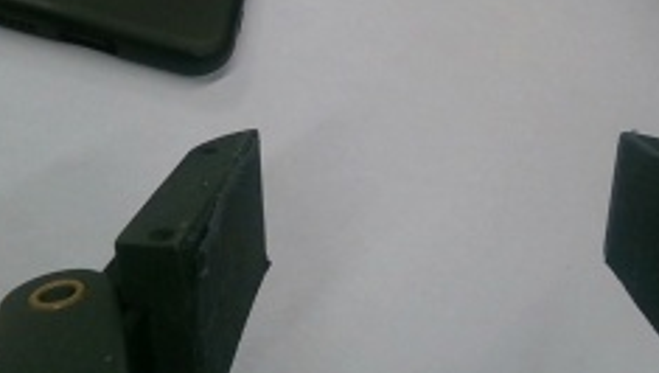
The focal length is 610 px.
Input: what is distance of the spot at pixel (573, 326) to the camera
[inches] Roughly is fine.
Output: 7 inches
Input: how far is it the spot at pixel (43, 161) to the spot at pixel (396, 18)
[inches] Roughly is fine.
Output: 5 inches
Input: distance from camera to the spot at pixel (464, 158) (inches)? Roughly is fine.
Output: 8 inches
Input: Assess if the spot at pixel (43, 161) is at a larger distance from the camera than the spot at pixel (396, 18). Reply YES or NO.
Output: NO
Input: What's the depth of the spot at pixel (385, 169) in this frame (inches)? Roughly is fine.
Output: 7 inches
